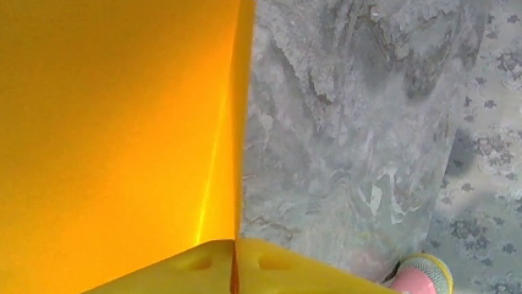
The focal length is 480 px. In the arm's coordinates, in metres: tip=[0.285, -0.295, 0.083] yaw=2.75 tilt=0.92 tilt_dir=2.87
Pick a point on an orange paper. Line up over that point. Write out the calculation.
Orange paper: at (81, 91)
Going straight down, the gripper lands at: (56, 170)
Gap right in the image ~ 0.009 m
Gap up in the image ~ 0.020 m
Image right, in the arm's axes = (cos(yaw), sin(yaw)) = (cos(2.75), sin(2.75)) = (-0.924, 0.382)
Image up, in the arm's axes = (-sin(yaw), cos(yaw)) = (-0.382, -0.924)
Move = gap right * image right + gap up * image up = 0.009 * (-0.924, 0.382) + 0.020 * (-0.382, -0.924) = (-0.016, -0.015) m
New position = tip + move = (0.285, -0.295) + (-0.016, -0.015) = (0.269, -0.310) m
Distance to move = sqrt((-0.016)**2 + (-0.015)**2) = 0.022 m
Lined up before moving (within 0.02 m)? 0.022 >= 0.02, so no
